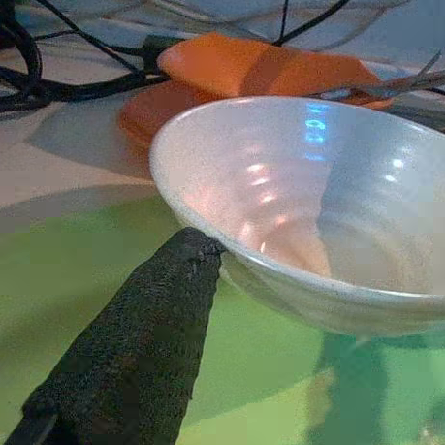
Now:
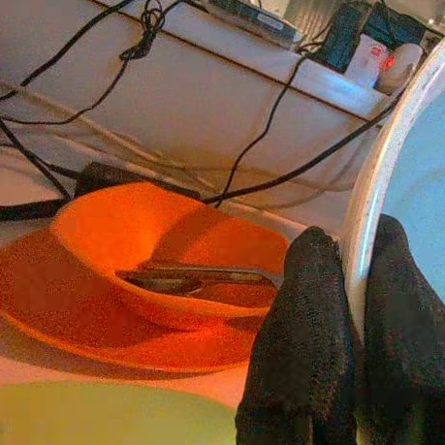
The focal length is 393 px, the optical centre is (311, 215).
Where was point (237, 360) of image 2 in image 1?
hidden
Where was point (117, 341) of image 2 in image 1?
hidden
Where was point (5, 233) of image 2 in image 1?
[107, 107]
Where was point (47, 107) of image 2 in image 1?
out of view
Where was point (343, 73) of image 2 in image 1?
out of view
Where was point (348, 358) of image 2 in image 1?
on the gripper
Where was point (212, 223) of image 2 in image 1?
[284, 62]
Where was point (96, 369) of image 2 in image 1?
hidden
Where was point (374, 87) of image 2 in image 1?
out of view
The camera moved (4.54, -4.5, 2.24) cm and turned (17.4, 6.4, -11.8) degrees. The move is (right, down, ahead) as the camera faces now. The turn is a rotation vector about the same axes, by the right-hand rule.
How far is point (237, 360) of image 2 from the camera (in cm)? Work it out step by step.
Same point in image 1: hidden, so can't triangulate
Estimated depth ≈ 28.1 cm
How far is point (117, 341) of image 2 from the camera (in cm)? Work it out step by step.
Same point in image 1: hidden, so can't triangulate
Estimated depth ≈ 25.1 cm
